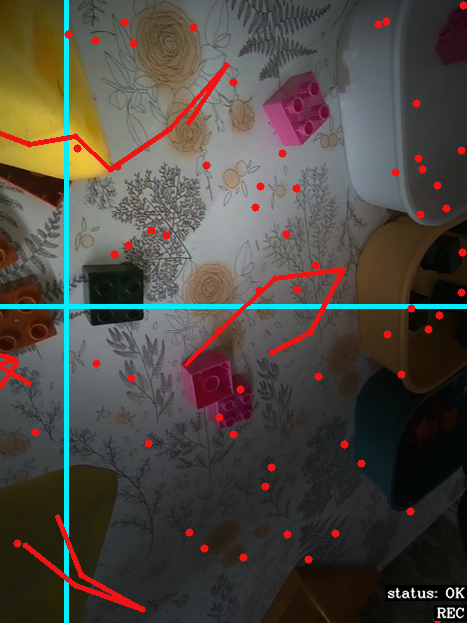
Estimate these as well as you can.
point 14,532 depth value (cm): 6.7
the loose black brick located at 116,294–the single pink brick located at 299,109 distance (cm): 16.1
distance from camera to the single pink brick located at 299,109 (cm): 23.7
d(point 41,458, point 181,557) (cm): 18.8
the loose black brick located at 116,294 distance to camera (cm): 21.9
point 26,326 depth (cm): 19.9
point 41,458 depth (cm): 24.9
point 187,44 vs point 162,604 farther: point 162,604
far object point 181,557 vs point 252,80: point 181,557
